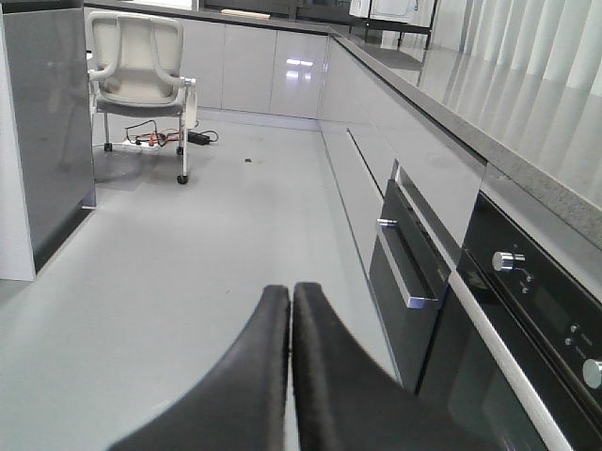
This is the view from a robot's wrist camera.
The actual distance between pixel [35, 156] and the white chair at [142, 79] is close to 0.912 m.
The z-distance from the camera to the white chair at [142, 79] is 2.375 m.
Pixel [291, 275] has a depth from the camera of 1.863 m.
